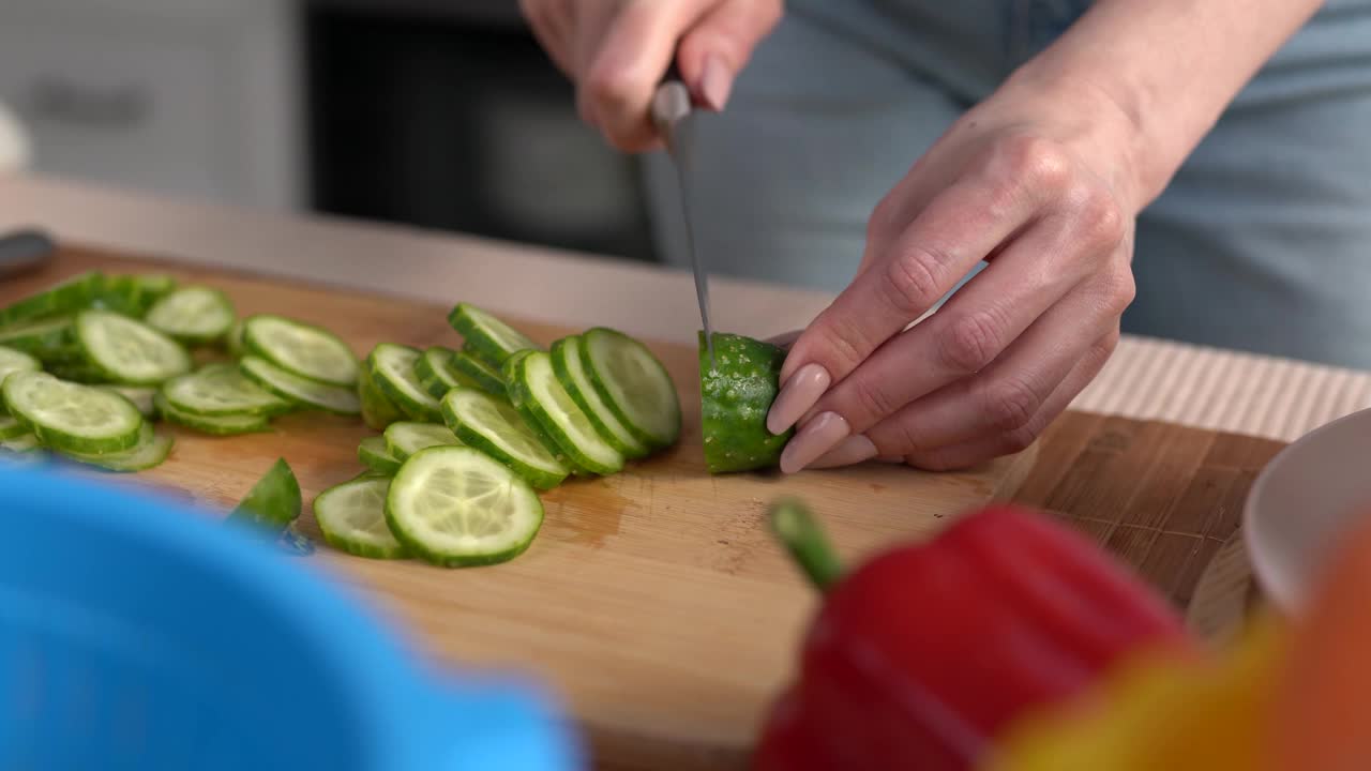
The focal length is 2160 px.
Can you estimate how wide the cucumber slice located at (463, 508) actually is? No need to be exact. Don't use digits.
four centimetres
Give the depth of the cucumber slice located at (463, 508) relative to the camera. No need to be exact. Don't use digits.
sixty-one centimetres
